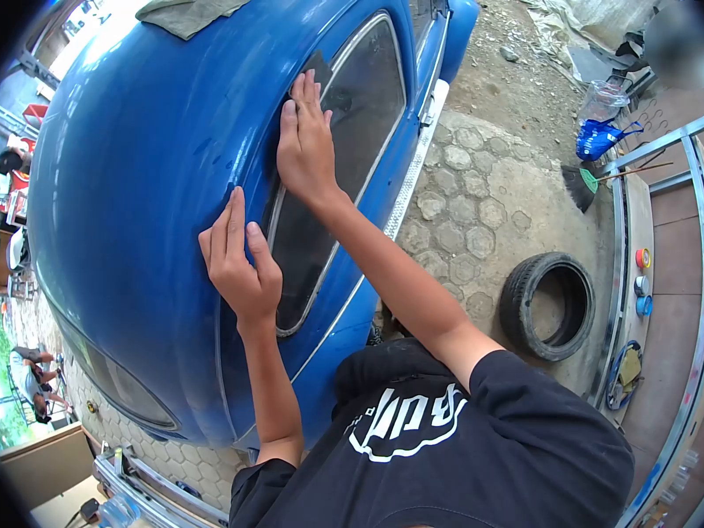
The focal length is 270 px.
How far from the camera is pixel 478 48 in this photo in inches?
64.07

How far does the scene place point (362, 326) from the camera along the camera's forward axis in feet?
2.646

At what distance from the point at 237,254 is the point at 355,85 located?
340mm

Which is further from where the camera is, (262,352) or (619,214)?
(619,214)

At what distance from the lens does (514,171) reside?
1461 millimetres

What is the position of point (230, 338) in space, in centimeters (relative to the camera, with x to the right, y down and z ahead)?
(-17.3, 10.2, 34.4)

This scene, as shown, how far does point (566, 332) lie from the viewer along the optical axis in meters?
1.259

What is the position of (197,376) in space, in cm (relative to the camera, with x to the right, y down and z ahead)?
(-25.7, 17.9, 36.3)

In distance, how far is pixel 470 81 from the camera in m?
1.593

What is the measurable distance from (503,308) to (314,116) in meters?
1.427

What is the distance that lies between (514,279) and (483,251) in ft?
0.826

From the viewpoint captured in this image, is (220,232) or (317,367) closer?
(220,232)

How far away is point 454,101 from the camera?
1.588 m

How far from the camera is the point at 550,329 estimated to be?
4.422ft

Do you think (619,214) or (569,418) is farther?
(619,214)

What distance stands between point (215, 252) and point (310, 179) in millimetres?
126

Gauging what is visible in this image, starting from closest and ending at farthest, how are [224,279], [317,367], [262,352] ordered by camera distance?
1. [224,279]
2. [262,352]
3. [317,367]

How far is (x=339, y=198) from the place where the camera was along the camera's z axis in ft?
0.997

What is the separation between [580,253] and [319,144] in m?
1.921

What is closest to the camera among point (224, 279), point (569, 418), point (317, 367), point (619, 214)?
point (569, 418)

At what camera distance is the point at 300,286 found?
0.540m

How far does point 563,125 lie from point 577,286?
4.724ft

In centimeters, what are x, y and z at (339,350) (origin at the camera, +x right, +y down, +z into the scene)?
(-3.8, 24.5, 74.0)
